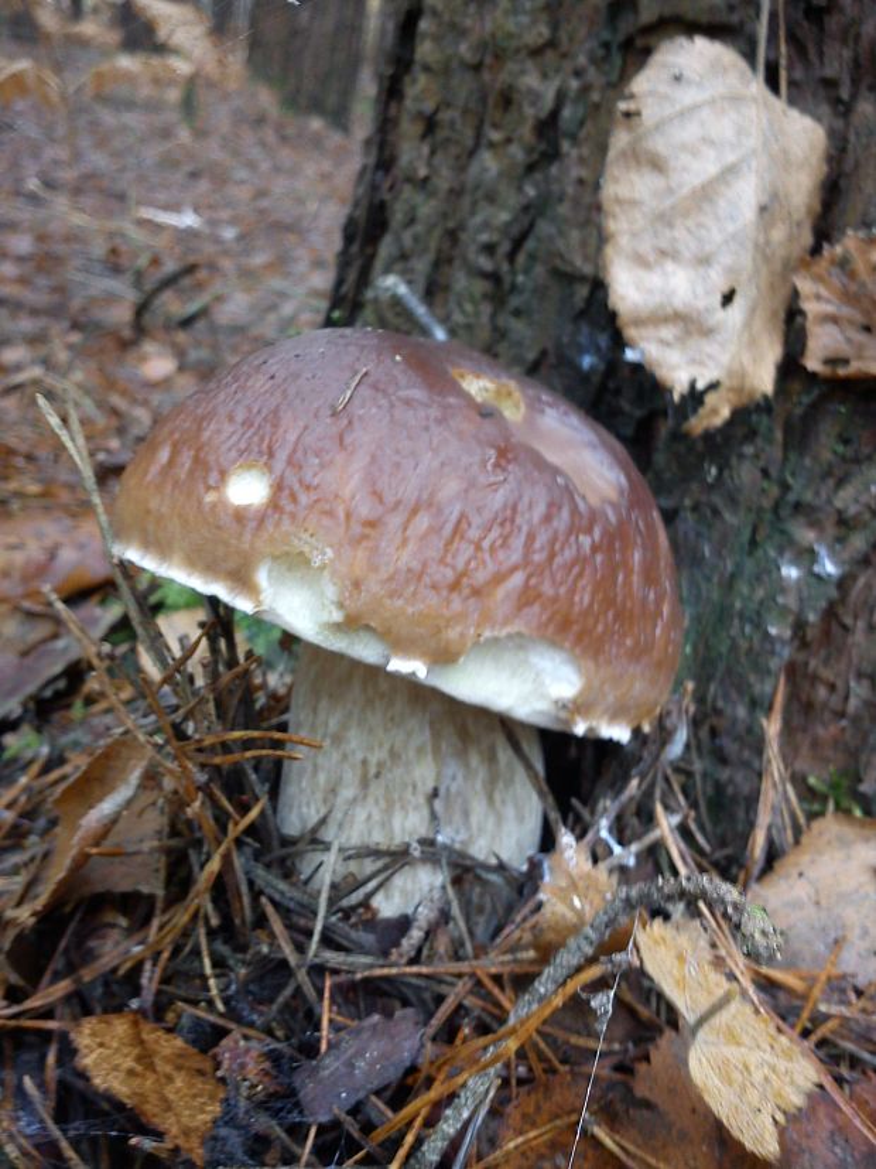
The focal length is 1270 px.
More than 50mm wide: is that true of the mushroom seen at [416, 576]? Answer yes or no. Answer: yes
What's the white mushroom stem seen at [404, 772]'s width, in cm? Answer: That'd be about 5cm.
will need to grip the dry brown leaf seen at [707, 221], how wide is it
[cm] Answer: It measures about 3cm.
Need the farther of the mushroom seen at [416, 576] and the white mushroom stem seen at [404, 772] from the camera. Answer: Looks like the white mushroom stem.
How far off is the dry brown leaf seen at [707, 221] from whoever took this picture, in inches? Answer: I'd say 8in.
